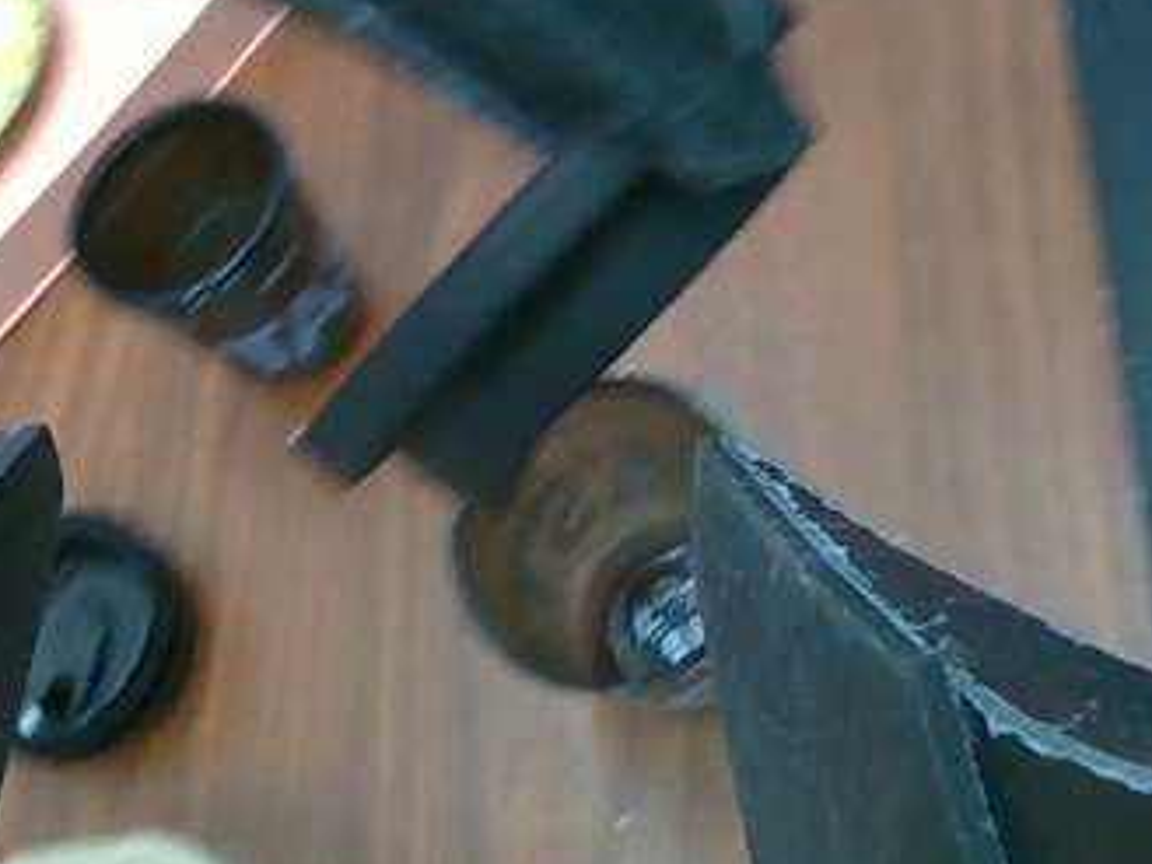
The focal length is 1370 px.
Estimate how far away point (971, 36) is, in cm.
51.0
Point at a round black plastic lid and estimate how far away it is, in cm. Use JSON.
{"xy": [110, 669], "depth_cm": 48.5}
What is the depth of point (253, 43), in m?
0.654
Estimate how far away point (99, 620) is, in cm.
50.0
